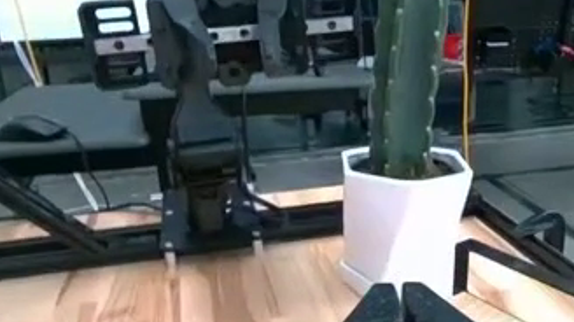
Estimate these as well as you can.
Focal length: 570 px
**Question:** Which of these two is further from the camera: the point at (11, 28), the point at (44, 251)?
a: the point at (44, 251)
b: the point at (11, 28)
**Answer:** b

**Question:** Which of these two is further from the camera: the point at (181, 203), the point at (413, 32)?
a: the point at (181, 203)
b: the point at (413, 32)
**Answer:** a

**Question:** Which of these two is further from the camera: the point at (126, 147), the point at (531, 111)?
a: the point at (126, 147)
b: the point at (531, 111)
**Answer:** b

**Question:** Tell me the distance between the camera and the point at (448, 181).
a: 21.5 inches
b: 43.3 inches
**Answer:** a

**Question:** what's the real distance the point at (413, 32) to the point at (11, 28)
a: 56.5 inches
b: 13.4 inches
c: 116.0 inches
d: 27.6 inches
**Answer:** c

